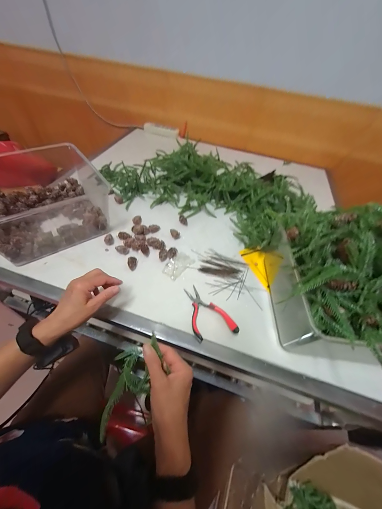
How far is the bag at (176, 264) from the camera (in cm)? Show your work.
Opposite edges: (166, 275), (188, 255)
Real span across the line of sight ~ 7.9 cm
Span in pixels = sqrt((188 - 166)**2 + (275 - 255)**2) = 30 px
Focal length ~ 200 px
Depth = focal length * real span / span in pixels = 200 * 7.9 / 30 = 52.7 cm
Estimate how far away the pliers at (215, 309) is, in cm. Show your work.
Opposite edges: (188, 291), (199, 341)
Real span across the line of sight ~ 11.4 cm
Span in pixels = sqrt((199 - 188)**2 + (341 - 291)**2) = 51 px
Depth = focal length * real span / span in pixels = 200 * 11.4 / 51 = 44.7 cm
